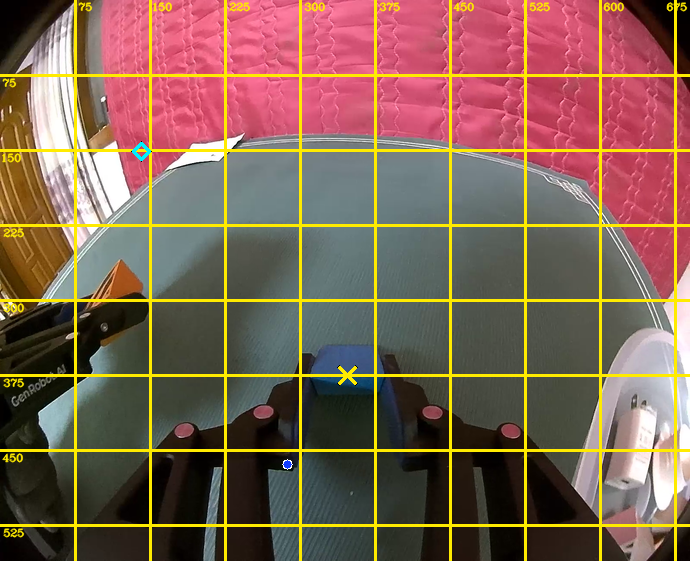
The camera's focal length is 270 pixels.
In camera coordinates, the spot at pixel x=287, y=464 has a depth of 6.3 centimetres.
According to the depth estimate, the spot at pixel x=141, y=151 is 50.0 centimetres from the camera.
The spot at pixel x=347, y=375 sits 10.1 centimetres from the camera.
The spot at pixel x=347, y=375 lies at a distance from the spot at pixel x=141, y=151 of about 81.9 centimetres.
